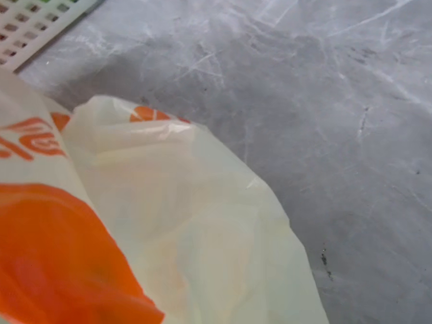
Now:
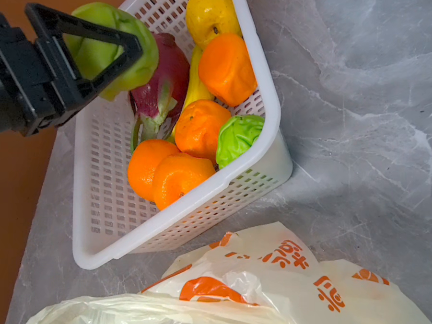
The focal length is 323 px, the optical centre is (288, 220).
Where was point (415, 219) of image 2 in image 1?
[278, 38]
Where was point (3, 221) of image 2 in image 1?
out of view
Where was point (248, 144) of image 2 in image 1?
out of view
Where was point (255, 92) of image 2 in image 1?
out of view
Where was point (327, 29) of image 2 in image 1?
out of view
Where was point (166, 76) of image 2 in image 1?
out of view
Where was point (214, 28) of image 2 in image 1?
out of view
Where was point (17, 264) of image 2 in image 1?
out of view
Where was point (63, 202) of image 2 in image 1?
out of view
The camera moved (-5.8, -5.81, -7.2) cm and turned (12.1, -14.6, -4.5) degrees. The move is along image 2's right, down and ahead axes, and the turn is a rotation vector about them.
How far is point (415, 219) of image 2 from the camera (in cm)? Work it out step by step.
Same point in image 1: (278, 38)
Lens distortion: small, but non-square pixels can throw off triangulation
Depth ≈ 28.1 cm
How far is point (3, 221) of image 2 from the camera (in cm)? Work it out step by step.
Same point in image 1: out of view, so can't triangulate
Depth ≈ 63.0 cm
